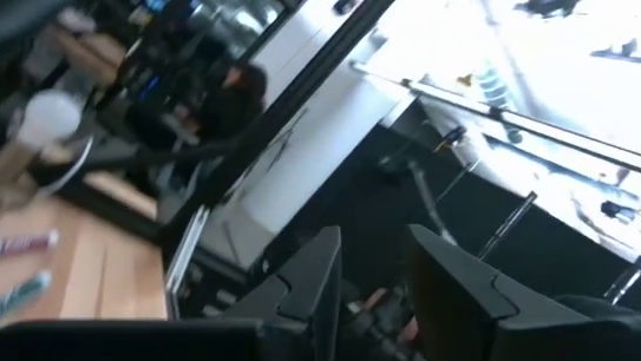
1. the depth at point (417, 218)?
That's 239 cm.
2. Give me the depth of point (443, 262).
8 cm or so.
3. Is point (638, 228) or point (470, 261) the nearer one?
Point (470, 261), I think.
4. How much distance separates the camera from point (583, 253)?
192 cm or so.
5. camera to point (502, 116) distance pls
It's roughly 315 cm from the lens.
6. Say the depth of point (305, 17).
About 404 cm.
